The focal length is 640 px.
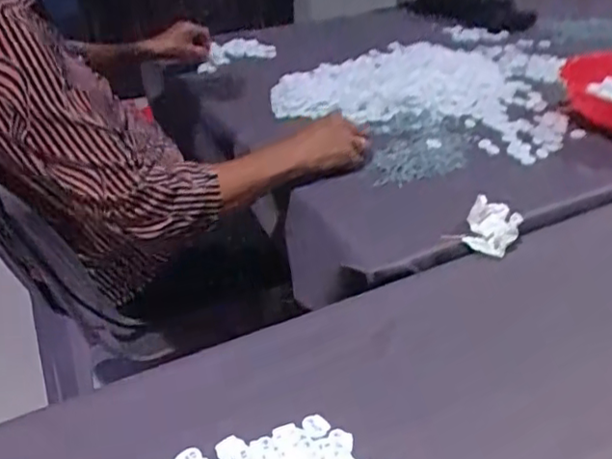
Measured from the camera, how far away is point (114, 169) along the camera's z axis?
69.4cm

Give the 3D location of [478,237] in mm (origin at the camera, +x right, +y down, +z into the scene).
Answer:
(189, 9, 701)

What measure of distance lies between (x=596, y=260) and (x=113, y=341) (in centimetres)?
63.9

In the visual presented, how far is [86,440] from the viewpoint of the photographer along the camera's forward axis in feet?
1.612

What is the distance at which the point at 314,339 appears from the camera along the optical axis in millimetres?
605

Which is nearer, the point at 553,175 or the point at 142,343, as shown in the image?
the point at 553,175

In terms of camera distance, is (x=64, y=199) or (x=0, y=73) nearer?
(x=0, y=73)

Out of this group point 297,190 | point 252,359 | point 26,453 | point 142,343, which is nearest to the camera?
point 26,453

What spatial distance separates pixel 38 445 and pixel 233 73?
0.765 m

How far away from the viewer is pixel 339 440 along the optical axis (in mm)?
496

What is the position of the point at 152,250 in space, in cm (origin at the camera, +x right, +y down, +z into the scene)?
(-19.8, 2.7, 82.6)

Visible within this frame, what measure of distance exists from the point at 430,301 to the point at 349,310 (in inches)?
3.36

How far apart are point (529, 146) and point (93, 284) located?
62.1cm

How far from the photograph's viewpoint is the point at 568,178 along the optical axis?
810 mm

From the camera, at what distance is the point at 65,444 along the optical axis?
49.1 centimetres

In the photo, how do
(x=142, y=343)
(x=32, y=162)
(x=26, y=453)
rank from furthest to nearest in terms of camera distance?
(x=142, y=343) → (x=32, y=162) → (x=26, y=453)

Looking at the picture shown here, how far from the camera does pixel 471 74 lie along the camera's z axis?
1.022m

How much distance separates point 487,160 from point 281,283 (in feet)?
1.105

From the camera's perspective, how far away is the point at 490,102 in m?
0.969

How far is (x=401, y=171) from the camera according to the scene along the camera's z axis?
0.826m

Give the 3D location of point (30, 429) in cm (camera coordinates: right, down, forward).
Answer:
(-21.8, 15.8, 50.6)

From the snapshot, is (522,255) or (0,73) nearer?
(0,73)

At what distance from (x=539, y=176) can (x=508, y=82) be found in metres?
0.275
